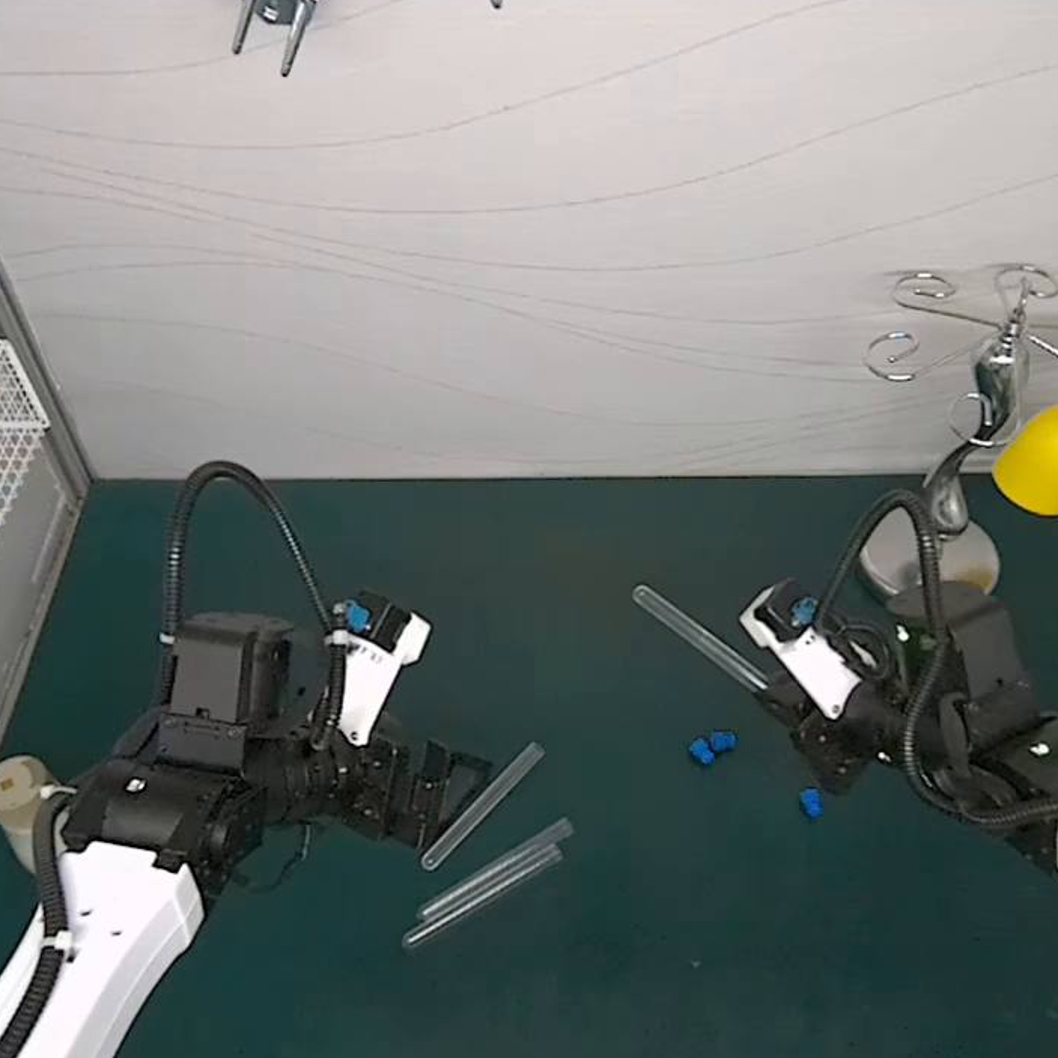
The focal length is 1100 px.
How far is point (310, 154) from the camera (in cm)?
96.6
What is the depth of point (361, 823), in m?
0.694
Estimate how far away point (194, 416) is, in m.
1.202
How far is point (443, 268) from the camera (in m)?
1.066
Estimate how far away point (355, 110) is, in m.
0.922
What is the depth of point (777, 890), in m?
0.904
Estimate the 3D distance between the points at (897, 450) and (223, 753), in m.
0.884
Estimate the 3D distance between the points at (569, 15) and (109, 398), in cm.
62.7
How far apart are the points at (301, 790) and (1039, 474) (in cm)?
74.6
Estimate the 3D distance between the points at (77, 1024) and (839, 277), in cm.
89.1
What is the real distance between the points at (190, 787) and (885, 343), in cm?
69.1
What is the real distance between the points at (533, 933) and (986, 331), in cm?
63.8
